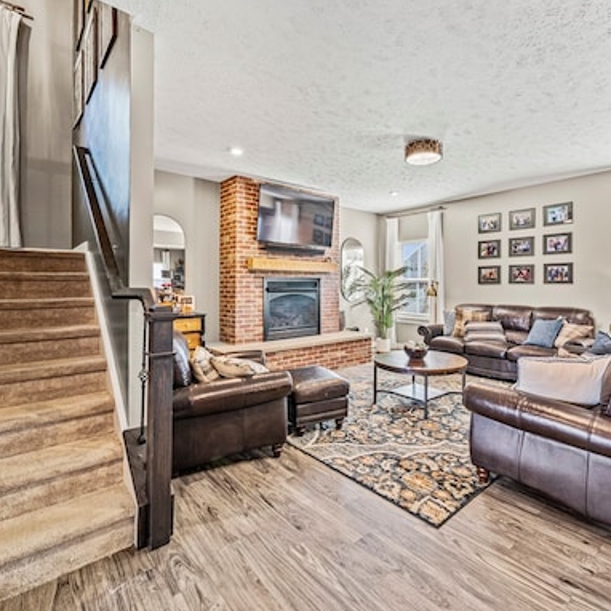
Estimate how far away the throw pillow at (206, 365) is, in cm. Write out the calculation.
Opposite edges: (198, 346), (209, 382)
Physical size ≈ 26.6 cm
Apparent size = √((209 − 198)² + (382 − 346)²) = 38 px
Focal length ≈ 390 px
Distance = focal length × physical size / apparent size = 390 × 26.6 / 38 = 273.0 cm
